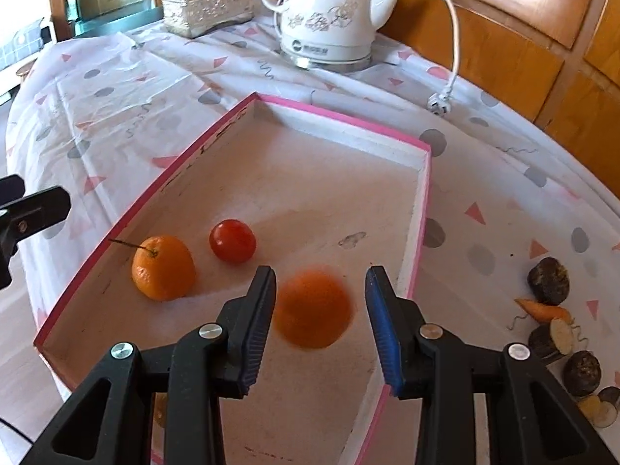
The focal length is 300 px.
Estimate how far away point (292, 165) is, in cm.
26.9
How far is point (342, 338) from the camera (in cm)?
17.0
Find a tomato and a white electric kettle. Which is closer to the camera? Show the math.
Tomato: at (232, 241), depth ≈ 18.5 cm
White electric kettle: at (330, 11), depth ≈ 36.0 cm
Comparison: 18.5 < 36.0
Closer: tomato
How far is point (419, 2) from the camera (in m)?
0.409
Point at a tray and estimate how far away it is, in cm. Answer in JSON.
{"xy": [327, 188], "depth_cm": 25.5}
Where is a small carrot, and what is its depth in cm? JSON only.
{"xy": [543, 312], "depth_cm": 19.1}
